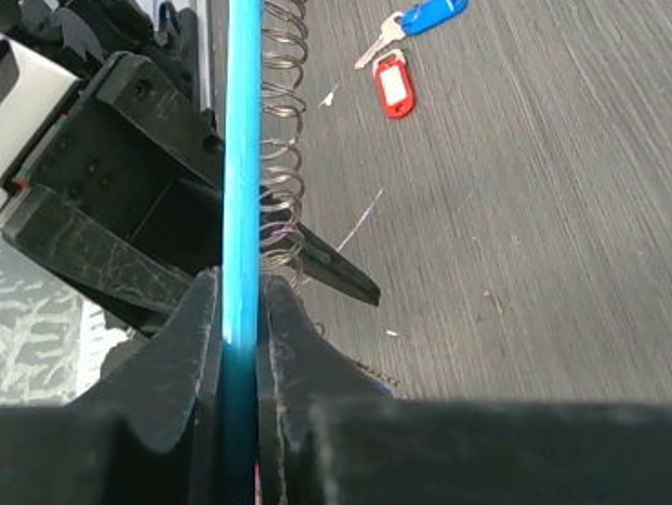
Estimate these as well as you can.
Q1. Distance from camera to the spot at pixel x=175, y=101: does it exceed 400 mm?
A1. no

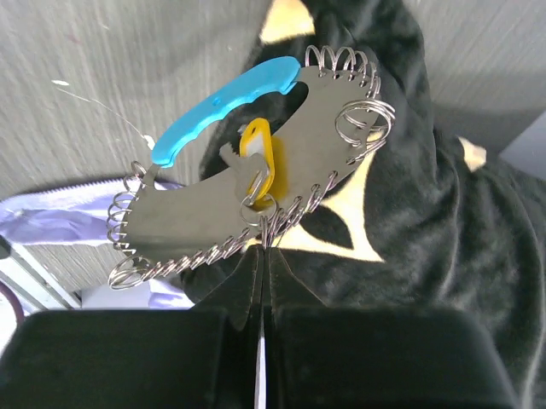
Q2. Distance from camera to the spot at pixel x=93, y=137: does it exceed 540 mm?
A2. no

